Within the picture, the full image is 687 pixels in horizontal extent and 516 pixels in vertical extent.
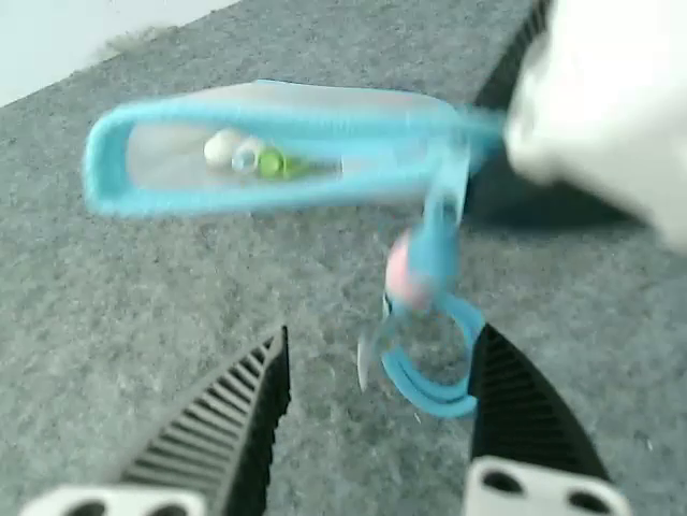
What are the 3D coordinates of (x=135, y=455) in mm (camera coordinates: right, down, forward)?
(-35, 33, 82)

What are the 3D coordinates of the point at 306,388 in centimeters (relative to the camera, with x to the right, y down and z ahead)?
(-1.5, 5.5, 20.8)

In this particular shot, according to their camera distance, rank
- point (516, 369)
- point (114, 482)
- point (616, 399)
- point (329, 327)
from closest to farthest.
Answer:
1. point (114, 482)
2. point (516, 369)
3. point (616, 399)
4. point (329, 327)

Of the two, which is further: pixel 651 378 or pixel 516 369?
pixel 651 378

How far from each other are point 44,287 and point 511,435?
256 mm

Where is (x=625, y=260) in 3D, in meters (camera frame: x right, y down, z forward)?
(0.124, 0.000, 0.213)

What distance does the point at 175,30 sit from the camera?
13.87 inches

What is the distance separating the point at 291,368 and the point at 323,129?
120mm

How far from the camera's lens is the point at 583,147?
0.083 m

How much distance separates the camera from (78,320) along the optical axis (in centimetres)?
24.5

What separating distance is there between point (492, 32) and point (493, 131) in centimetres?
20.7

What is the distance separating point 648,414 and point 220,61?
0.309 metres

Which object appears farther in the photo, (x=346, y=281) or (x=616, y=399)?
(x=346, y=281)

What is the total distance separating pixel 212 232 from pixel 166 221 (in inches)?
1.16

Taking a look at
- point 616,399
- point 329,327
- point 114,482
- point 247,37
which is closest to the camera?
point 114,482

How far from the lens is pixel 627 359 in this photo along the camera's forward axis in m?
0.193

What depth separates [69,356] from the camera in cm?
23.6

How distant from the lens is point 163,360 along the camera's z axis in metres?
0.226

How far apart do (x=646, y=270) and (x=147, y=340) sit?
0.748 ft

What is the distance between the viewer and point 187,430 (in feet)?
0.291

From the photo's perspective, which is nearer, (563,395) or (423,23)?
(563,395)

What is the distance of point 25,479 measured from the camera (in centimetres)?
21.0

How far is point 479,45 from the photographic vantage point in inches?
11.41
